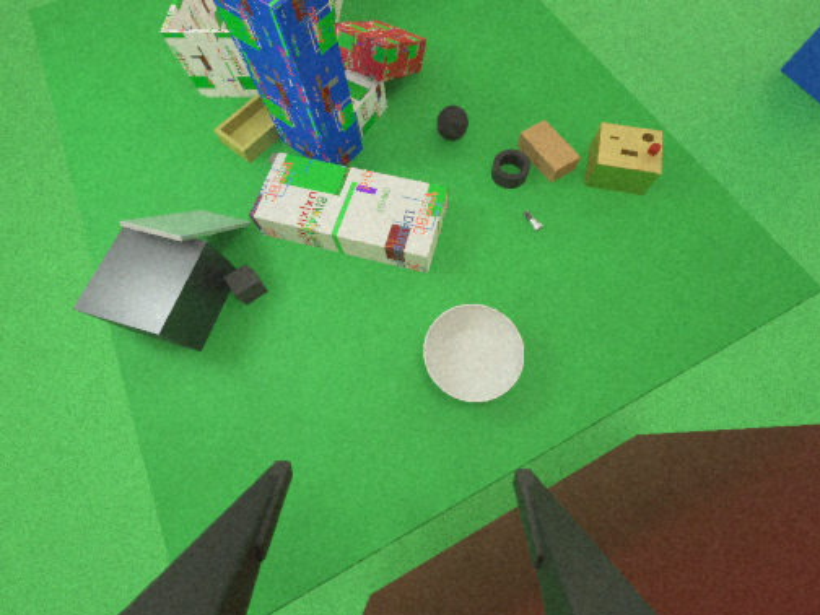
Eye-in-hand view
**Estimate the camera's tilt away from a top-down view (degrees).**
20

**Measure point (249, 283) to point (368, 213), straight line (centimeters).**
15.8

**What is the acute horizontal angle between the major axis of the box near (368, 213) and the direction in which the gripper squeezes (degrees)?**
14

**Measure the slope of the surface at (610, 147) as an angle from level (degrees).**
1

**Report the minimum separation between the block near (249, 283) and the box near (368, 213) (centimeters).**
5.3

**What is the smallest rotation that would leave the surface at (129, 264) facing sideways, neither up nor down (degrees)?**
90

